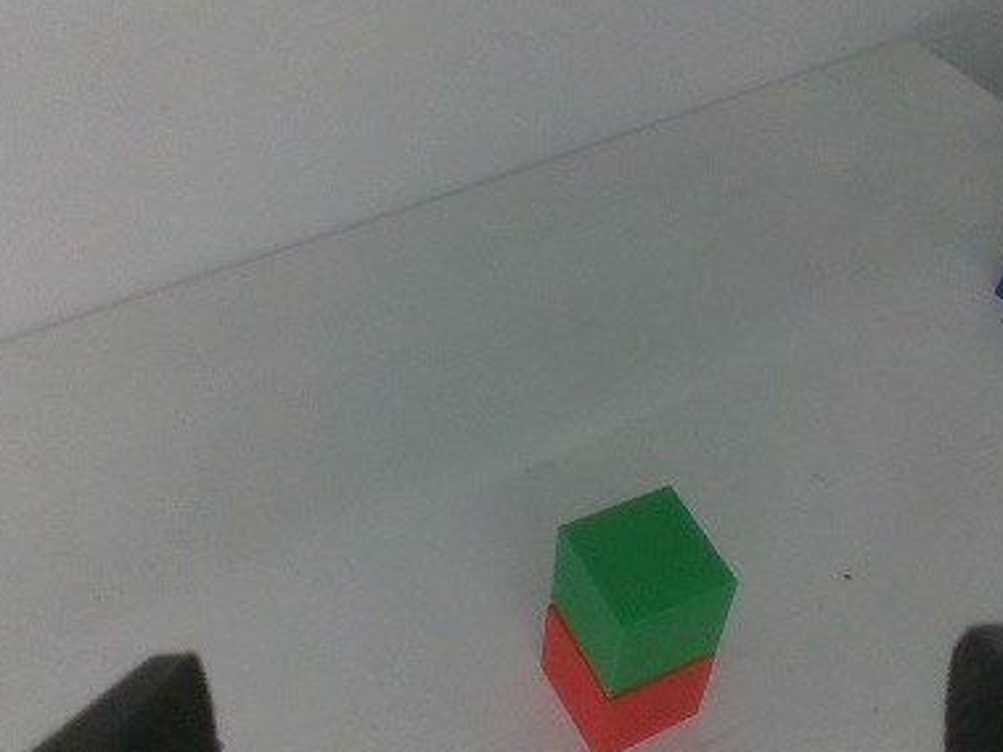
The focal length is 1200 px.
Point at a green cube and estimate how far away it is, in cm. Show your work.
Position in the image: (644, 581)
Edges: (608, 509), (677, 666)
Size in pixels = √((677 − 608)² + (666 − 509)²) = 171 px
Physical size ≈ 6.7 cm
Depth = focal length × physical size / size in pixels = 1200 × 6.7 / 171 = 47.0 cm
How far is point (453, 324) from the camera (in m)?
0.70
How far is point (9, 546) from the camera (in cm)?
57.4
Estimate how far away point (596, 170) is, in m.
0.80
